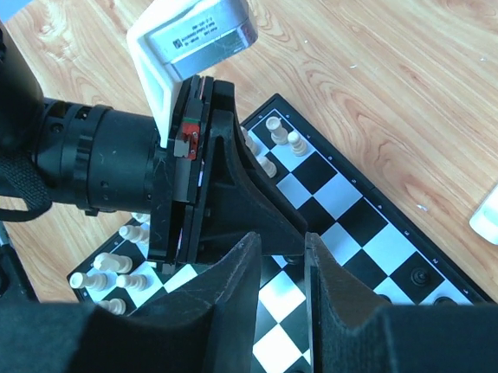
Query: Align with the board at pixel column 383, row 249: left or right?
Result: Right.
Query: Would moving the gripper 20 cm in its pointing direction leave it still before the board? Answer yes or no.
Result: No.
